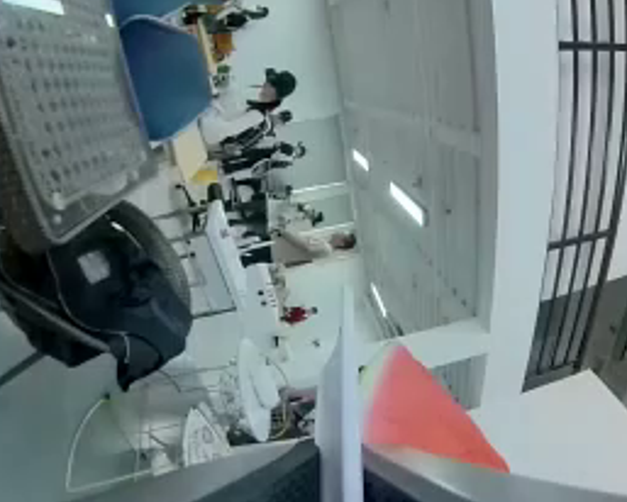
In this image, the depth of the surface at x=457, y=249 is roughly 148.5 in.
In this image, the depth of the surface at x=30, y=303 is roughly 26.4 in.
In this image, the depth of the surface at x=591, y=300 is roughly 124.2 in.
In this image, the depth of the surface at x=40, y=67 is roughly 22.4 in.
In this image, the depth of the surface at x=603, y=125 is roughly 91.9 in.
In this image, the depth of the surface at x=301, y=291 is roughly 327.1 in.
